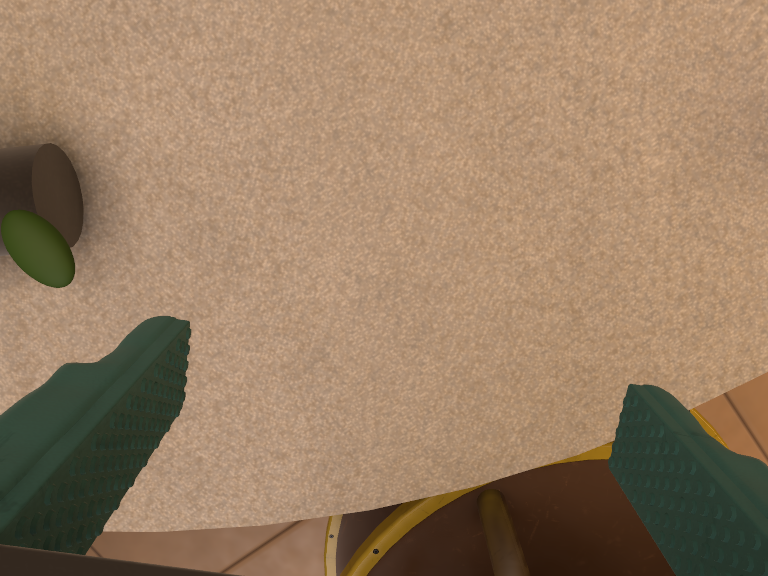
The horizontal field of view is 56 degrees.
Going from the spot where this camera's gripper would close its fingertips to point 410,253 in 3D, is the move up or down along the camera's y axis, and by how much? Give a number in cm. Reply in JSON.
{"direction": "up", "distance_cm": 5.3}

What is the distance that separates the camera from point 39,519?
0.099m

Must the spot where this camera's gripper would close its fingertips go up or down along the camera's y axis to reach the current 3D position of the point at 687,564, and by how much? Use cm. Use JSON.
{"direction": "down", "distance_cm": 2.6}

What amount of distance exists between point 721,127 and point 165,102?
15.27 inches

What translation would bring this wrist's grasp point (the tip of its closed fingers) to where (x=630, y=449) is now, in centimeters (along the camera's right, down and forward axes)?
(5.4, 1.2, -1.0)

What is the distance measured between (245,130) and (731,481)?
1.400 ft

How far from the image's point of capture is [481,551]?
698mm

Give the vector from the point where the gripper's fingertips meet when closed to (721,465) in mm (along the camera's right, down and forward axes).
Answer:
(60, 7, -44)

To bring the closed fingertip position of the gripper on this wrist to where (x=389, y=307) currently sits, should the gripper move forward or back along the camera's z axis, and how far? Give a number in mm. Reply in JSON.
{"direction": "forward", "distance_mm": 351}

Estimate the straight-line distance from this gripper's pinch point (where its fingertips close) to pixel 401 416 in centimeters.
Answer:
38.0

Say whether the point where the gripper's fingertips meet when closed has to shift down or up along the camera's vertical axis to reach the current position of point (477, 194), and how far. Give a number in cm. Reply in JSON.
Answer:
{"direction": "up", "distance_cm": 9.4}

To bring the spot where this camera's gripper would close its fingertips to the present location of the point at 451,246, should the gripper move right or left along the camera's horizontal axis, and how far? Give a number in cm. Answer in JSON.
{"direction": "right", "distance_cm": 4.4}

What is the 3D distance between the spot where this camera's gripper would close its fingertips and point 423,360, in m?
0.364

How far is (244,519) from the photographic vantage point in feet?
1.894

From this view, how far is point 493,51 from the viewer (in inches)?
19.33

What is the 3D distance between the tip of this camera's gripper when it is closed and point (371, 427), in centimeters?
38.4

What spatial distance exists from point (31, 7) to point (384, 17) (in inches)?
9.28

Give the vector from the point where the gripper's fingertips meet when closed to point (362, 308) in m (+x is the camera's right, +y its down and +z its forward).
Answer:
(-0.021, -0.012, 0.351)

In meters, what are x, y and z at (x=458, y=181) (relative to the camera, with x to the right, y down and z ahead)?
(0.053, -0.076, 0.513)

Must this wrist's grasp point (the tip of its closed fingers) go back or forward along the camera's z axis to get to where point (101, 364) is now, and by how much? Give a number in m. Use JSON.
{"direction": "back", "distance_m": 0.042}
